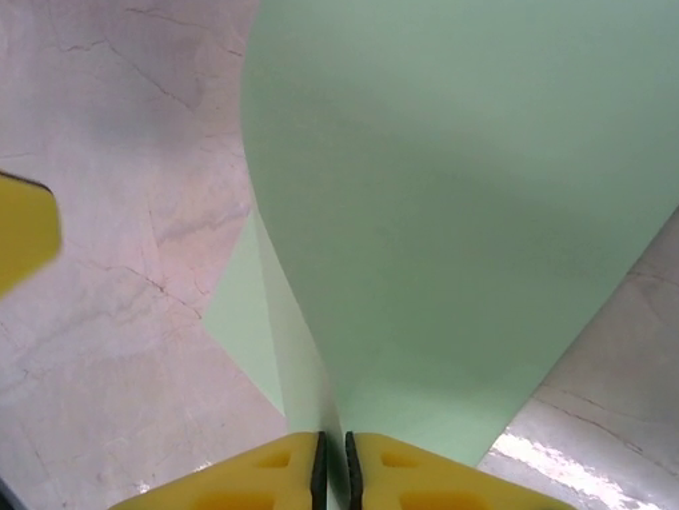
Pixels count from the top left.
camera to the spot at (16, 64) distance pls approx. 249 mm
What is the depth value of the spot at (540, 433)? approx. 123 mm
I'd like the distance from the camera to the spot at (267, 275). approx. 168 mm
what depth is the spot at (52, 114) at approx. 234 mm
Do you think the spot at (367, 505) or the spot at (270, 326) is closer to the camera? the spot at (367, 505)
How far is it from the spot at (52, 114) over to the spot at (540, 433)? approx. 234 mm
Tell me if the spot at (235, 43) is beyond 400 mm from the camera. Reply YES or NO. NO
